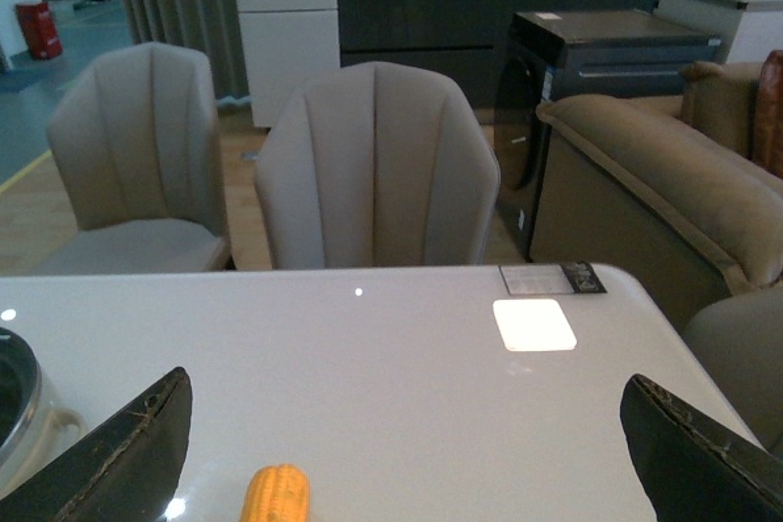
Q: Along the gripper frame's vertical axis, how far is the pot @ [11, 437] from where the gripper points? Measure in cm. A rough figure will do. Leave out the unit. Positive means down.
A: 20
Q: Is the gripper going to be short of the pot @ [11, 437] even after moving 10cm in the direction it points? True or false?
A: true
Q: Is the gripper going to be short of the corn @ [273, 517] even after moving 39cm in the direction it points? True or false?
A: false
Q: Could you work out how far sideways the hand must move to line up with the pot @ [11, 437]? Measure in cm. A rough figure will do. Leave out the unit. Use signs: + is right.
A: -25
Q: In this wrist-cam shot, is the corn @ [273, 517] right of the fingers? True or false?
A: false
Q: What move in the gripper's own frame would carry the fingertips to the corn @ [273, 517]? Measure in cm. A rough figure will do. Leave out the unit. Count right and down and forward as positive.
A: [-7, 28, 17]
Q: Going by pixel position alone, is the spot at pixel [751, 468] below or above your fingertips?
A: below
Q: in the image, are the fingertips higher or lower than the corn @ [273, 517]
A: higher
